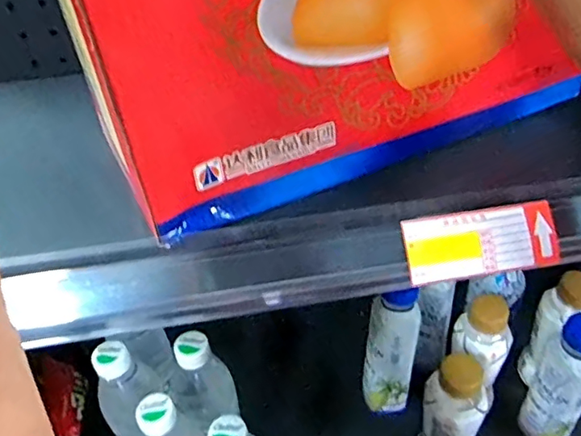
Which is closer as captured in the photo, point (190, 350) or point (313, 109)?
point (313, 109)

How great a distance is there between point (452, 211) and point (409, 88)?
80mm

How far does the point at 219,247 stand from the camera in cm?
31.8

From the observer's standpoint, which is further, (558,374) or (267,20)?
(558,374)

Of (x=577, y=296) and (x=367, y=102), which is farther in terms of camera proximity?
(x=577, y=296)

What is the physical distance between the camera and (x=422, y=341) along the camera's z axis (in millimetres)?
674

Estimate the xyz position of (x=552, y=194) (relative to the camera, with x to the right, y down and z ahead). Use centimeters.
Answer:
(20.2, -1.8, 41.0)

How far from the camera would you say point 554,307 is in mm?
590

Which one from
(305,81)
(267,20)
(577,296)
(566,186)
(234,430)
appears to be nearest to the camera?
(267,20)

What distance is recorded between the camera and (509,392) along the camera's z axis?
0.688 meters

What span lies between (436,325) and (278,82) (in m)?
0.451

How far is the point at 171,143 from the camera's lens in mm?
282

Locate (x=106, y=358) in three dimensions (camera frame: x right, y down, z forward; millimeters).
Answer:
(-168, 129, 506)

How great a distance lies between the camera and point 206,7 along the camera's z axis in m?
0.247

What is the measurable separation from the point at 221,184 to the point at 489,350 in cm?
38.7

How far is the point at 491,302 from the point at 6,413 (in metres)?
0.504

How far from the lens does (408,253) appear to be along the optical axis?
1.041 feet

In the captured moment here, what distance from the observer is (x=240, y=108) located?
0.288 m

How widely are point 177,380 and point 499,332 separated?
1.107 feet

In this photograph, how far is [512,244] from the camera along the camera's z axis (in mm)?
320

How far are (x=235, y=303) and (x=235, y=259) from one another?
0.084 feet

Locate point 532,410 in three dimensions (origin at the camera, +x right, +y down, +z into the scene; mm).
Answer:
(270, 215, 597)

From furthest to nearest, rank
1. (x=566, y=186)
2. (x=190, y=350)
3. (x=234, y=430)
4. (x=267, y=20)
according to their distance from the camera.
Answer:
(x=190, y=350) > (x=234, y=430) > (x=566, y=186) > (x=267, y=20)
